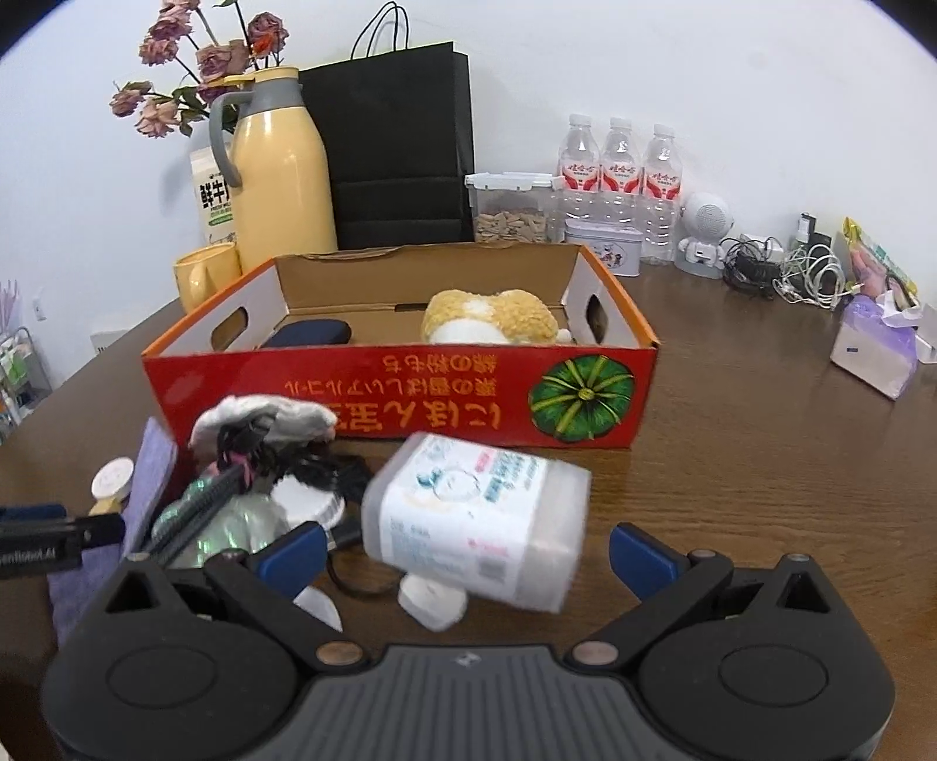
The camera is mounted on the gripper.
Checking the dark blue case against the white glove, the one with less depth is the white glove.
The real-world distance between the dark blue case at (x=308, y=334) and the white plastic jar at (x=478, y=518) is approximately 26.2 cm.
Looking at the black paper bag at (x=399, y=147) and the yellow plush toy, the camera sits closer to the yellow plush toy.
